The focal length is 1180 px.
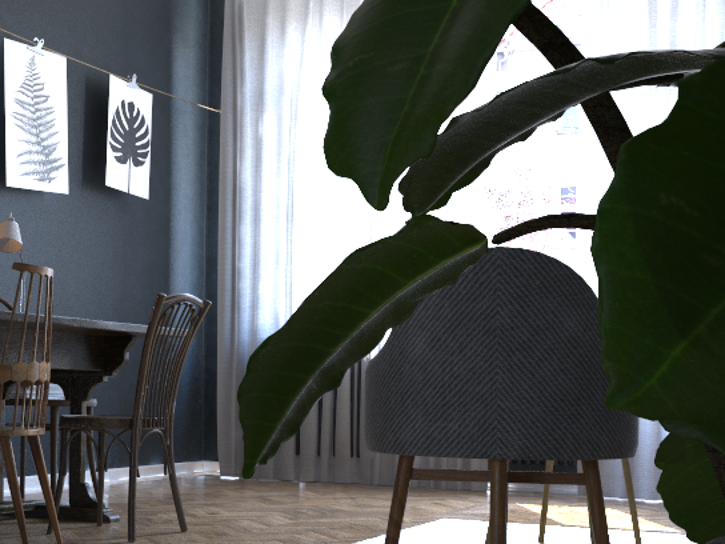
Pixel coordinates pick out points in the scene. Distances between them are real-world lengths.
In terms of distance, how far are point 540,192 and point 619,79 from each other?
614 centimetres

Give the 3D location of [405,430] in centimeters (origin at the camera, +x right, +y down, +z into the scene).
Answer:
(10, 36, 268)

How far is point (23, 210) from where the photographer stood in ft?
18.0

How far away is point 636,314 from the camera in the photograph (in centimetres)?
32

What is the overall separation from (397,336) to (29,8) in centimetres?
360

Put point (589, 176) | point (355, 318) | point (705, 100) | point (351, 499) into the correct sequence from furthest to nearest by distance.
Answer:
1. point (589, 176)
2. point (351, 499)
3. point (355, 318)
4. point (705, 100)

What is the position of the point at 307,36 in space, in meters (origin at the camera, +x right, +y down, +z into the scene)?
(-0.32, -1.31, 6.78)

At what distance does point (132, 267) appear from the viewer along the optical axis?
632cm

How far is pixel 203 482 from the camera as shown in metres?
6.30

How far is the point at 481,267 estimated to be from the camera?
2582 millimetres

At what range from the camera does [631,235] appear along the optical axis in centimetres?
32

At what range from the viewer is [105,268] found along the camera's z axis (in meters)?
6.09

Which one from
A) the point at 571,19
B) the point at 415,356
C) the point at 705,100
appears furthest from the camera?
the point at 571,19

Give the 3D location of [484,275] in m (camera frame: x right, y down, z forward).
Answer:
(0.26, 0.01, 2.58)

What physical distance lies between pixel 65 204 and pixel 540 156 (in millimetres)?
2549

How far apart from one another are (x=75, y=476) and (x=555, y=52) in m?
4.00

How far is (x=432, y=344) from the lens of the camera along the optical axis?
2.64m

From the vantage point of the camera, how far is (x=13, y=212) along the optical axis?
541 cm

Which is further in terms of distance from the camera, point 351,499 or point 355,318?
point 351,499

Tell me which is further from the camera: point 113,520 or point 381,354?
point 113,520

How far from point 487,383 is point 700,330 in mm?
2293

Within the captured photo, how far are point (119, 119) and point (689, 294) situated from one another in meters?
5.95

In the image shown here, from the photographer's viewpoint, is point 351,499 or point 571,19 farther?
point 571,19
